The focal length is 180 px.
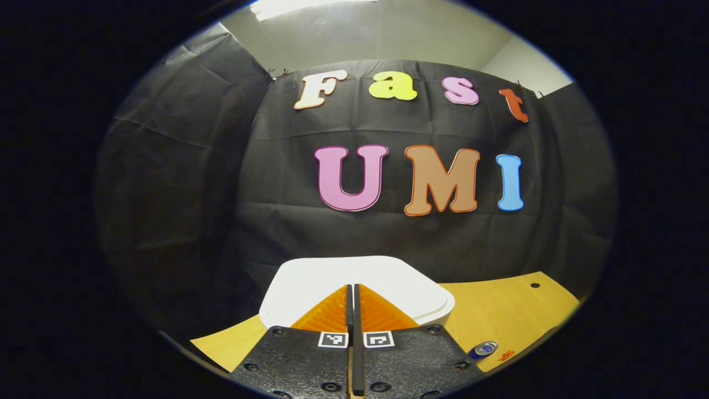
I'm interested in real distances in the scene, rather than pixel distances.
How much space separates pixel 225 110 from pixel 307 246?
2.553ft

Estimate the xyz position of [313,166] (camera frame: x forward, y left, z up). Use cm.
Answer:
(69.7, 16.8, 16.3)

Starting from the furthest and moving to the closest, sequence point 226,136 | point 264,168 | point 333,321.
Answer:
point 264,168 → point 226,136 → point 333,321

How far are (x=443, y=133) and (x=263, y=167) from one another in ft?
2.66

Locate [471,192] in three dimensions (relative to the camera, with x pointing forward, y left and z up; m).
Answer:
(0.592, -0.469, 0.040)

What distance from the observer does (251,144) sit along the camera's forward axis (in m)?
0.72

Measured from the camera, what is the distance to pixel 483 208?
1.921 feet

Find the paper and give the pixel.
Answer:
(507, 355)

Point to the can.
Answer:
(483, 349)

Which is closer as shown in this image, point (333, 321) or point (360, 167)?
point (333, 321)

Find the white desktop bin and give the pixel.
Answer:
(412, 288)

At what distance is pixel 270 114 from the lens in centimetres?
74.3

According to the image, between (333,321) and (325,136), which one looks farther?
(325,136)

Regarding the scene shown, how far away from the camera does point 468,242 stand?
2.007 ft

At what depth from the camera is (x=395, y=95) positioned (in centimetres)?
63.9

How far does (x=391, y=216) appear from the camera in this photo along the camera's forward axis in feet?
2.14

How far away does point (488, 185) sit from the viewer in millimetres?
579

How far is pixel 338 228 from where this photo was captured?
69.0 centimetres

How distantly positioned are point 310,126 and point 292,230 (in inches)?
21.03

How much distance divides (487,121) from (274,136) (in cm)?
101.3
